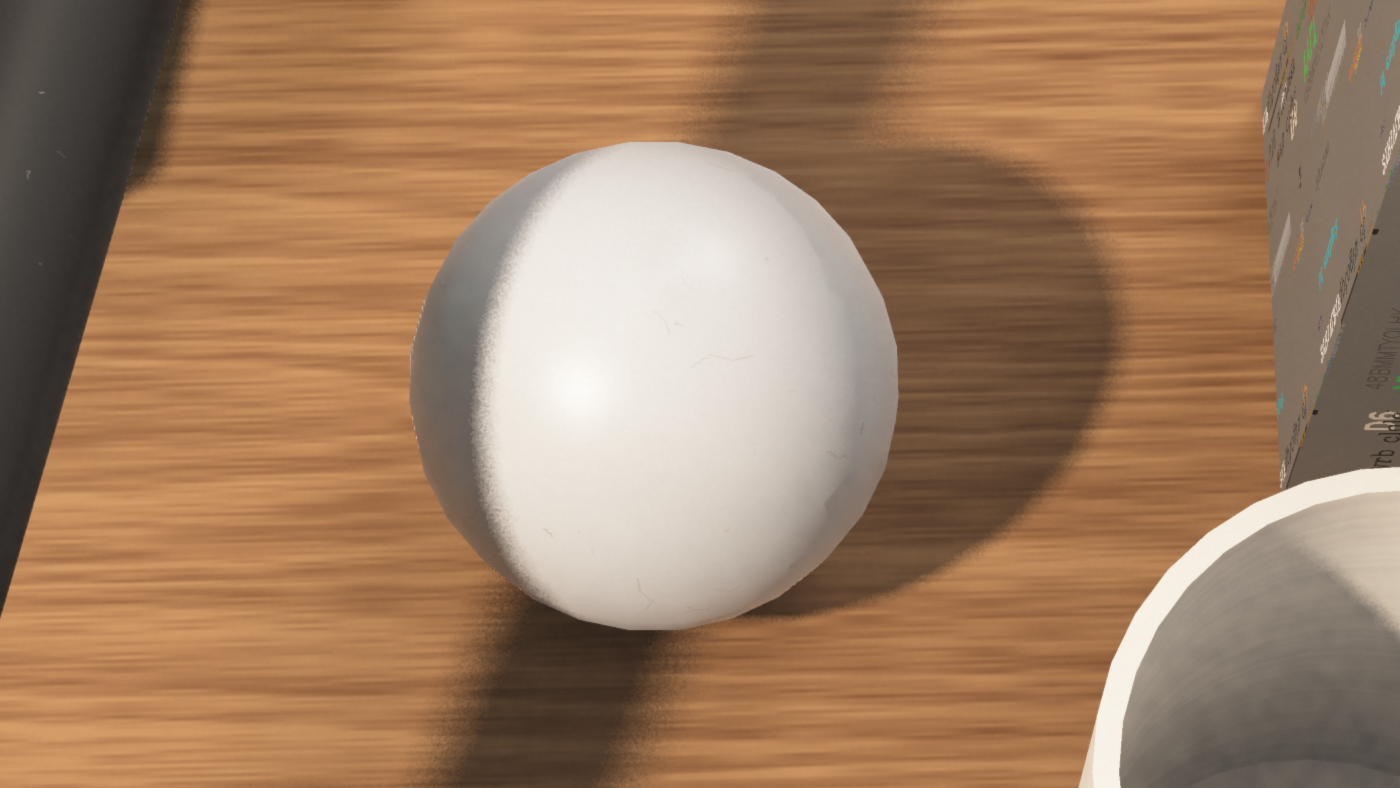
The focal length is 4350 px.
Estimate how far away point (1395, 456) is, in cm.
60.5
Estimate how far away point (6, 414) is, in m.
0.493
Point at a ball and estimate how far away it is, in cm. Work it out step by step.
Position in the image: (653, 385)
Edges: (410, 385), (897, 385)
Apparent size = 897 - 410 = 487 px
Physical size ~ 6.5 cm
Depth = focal length * physical size / apparent size = 4350 * 6.5 / 487 = 58.1 cm
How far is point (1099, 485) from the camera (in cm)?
62.4
